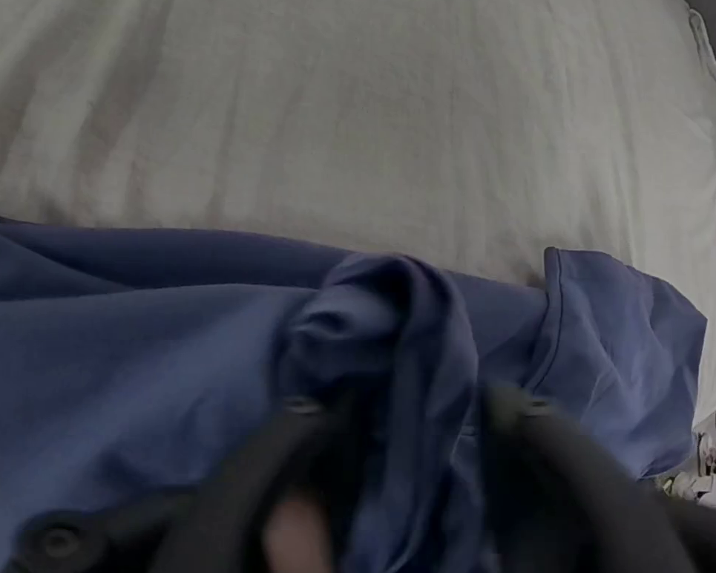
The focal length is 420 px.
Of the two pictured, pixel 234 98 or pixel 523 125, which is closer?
pixel 234 98

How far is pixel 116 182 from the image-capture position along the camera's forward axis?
4.84 inches

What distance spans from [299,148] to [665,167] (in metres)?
0.47

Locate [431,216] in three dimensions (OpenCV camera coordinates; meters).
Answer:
(0.034, -0.033, 0.194)

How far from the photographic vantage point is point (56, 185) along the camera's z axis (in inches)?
4.42

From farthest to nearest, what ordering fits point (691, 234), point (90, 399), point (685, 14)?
point (685, 14) → point (691, 234) → point (90, 399)

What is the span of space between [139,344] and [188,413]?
0.078ft

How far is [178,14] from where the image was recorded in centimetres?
13.1

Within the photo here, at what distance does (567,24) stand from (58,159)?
396 millimetres

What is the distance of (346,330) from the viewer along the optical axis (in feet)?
0.40

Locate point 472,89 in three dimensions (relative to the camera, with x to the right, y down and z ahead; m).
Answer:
(0.064, -0.112, 0.216)

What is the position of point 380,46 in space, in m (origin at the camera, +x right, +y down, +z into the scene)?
(0.008, -0.116, 0.182)

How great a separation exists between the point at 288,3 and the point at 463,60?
111mm

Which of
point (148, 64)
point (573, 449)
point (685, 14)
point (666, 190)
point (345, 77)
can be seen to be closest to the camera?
point (573, 449)

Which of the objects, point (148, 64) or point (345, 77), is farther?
point (345, 77)

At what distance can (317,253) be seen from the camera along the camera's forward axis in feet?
0.49

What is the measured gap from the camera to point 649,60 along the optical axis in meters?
0.43

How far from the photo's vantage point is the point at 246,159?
0.15m

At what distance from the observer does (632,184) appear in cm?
33.3

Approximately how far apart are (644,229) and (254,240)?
0.37 metres

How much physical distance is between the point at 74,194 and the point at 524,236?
8.73 inches

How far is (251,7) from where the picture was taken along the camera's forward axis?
147 mm

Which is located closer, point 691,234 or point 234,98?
point 234,98
